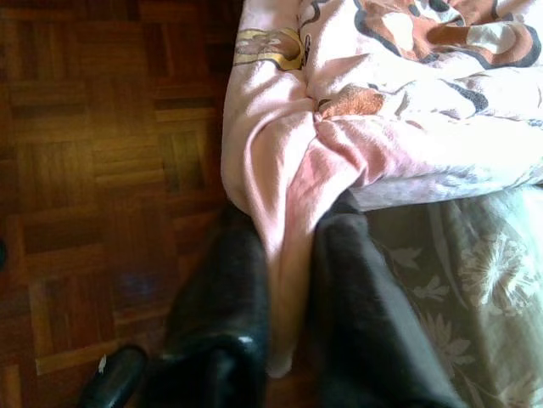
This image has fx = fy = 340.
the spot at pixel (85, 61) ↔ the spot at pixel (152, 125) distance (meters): 0.213
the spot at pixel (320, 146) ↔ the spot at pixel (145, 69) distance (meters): 0.841
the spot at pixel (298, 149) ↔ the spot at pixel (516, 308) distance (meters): 0.424
